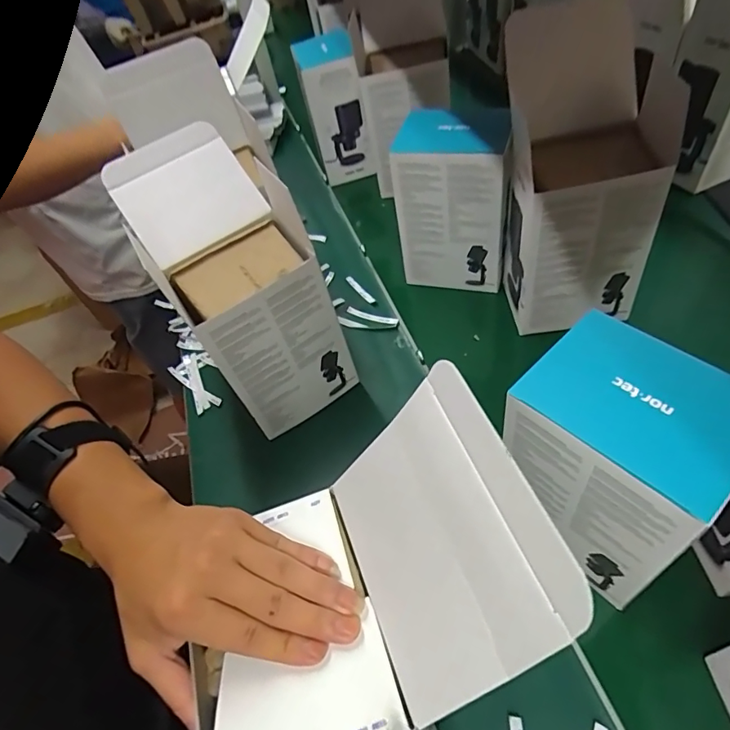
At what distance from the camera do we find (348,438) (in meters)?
0.648

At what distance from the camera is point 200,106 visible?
0.655 m

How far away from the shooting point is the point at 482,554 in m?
0.234

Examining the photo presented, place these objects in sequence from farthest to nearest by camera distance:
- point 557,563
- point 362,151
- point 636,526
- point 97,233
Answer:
point 362,151
point 97,233
point 636,526
point 557,563

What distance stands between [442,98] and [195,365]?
587mm

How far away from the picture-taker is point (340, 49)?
868mm

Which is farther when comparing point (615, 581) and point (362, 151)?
point (362, 151)

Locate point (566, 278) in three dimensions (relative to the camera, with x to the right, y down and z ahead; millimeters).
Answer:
(258, -111, 615)

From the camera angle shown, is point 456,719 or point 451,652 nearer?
point 451,652

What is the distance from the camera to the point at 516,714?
0.420 metres

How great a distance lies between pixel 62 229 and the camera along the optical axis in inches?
32.76

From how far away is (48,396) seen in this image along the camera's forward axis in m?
0.357

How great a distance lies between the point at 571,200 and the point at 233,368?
413 mm

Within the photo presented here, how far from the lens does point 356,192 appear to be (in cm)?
104.9

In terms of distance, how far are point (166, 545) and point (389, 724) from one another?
15.6cm

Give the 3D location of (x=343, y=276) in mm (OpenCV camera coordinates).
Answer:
(-37, -153, 831)

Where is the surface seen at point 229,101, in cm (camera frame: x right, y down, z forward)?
(-18.2, -35.5, 64.8)

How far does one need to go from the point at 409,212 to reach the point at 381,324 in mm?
170

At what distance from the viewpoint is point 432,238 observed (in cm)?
71.6

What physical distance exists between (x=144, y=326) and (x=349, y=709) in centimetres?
88.1

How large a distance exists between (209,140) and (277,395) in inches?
12.58

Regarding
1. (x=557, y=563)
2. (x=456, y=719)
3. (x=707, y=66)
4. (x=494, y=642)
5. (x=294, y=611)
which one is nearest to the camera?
(x=557, y=563)

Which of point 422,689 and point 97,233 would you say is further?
point 97,233
